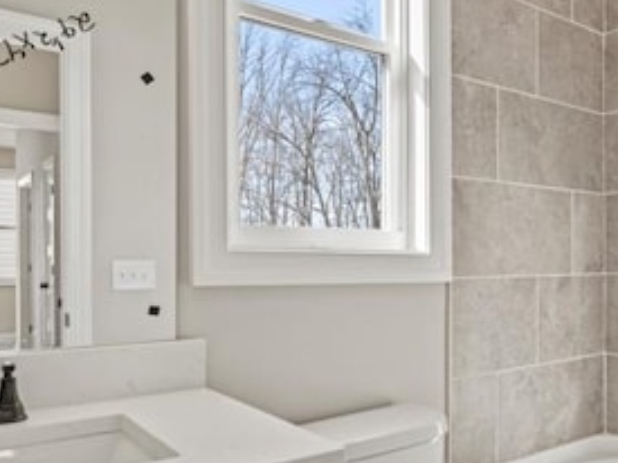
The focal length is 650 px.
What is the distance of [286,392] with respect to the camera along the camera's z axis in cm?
165

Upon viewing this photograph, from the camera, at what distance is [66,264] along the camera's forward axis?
1438mm

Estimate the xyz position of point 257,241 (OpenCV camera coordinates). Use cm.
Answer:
(-12, 3, 173)

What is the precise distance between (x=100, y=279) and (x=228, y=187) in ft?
1.18

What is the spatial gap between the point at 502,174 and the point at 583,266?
20.1 inches

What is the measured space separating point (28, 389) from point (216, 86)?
763 mm

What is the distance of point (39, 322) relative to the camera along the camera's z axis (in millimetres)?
1394

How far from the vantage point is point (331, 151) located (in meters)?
1.90

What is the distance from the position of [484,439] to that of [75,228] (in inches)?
52.4

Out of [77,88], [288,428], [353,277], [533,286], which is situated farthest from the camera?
[533,286]

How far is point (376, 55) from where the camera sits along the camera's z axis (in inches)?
78.1

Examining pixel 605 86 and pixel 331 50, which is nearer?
pixel 331 50

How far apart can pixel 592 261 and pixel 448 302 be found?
714 millimetres

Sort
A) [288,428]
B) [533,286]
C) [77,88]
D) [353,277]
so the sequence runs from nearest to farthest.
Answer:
[288,428] < [77,88] < [353,277] < [533,286]

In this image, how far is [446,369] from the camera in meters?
1.92

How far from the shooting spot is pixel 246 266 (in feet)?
5.22

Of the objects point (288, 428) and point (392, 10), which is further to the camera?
point (392, 10)

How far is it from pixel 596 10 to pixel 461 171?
939 millimetres

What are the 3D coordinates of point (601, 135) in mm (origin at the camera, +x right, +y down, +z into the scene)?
(1097, -357, 2342)

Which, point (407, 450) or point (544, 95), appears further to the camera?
point (544, 95)

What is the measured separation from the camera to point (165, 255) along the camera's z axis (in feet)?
4.97

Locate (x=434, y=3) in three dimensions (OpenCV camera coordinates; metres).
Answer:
(0.38, -0.67, 1.95)

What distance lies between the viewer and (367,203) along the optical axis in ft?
6.36
